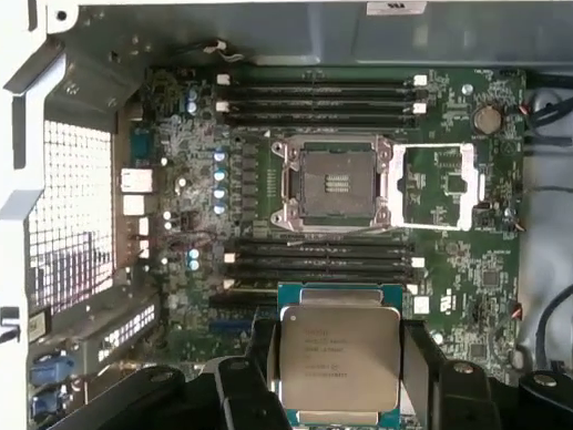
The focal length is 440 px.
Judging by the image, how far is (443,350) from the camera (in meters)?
0.349

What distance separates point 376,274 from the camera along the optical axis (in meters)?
0.345

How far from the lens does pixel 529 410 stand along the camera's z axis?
0.332 feet

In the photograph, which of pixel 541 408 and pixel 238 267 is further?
pixel 238 267

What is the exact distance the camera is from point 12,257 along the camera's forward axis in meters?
0.212

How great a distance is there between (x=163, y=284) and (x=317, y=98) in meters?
0.195

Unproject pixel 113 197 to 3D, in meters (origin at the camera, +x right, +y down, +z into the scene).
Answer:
(-0.125, -0.013, 0.322)

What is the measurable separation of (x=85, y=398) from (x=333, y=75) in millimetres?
275

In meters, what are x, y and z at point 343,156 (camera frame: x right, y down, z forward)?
(0.044, -0.046, 0.340)

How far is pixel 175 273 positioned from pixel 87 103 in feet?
0.499

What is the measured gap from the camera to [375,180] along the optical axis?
338 mm

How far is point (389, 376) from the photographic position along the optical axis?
15.7cm

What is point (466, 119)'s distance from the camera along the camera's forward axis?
332mm

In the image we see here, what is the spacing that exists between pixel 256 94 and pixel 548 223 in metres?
0.259

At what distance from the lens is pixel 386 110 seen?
0.333 meters

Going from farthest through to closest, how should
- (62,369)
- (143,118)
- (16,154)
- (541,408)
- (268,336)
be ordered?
(143,118), (62,369), (16,154), (268,336), (541,408)

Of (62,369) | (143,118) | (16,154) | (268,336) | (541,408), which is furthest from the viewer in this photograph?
(143,118)

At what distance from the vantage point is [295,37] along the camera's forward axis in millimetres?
281

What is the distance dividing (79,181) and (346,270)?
0.661ft

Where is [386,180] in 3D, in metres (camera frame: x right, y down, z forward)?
(0.077, -0.027, 0.332)

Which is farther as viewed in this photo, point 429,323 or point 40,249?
point 429,323

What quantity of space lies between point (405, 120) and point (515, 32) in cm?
9.9

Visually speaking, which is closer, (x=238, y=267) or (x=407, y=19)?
(x=407, y=19)
